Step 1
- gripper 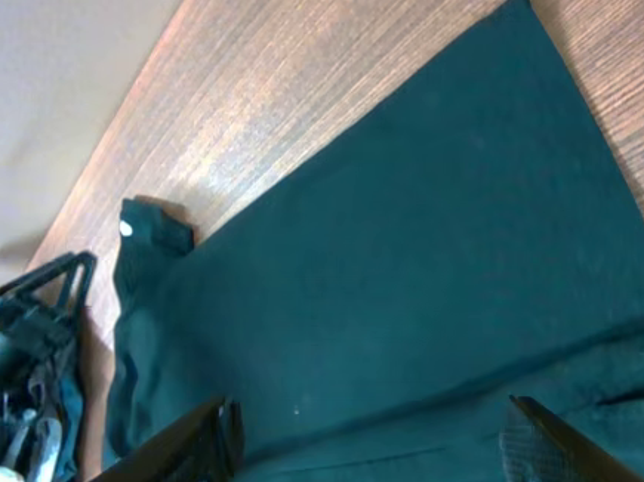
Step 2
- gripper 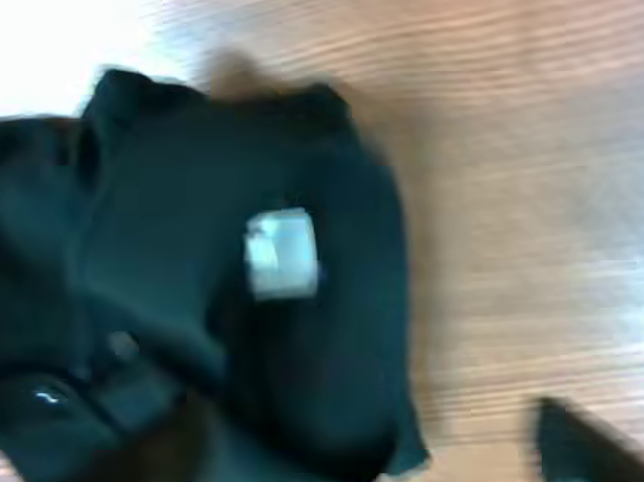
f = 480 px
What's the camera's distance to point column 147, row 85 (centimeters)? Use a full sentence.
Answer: The picture puts point column 147, row 85 at a depth of 20.5 centimetres.
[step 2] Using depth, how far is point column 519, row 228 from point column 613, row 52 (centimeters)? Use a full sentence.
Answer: The straight-line distance between point column 519, row 228 and point column 613, row 52 is 7.4 centimetres.
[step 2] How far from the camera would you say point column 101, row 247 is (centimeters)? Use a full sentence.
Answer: As far as I can tell, point column 101, row 247 is 19.0 centimetres from the camera.
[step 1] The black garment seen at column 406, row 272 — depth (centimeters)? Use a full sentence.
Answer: The estimated depth of the black garment seen at column 406, row 272 from the camera is 32.9 centimetres.
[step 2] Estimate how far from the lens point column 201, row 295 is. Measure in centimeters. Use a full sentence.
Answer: Point column 201, row 295 appears at a camera distance of 18.9 centimetres.
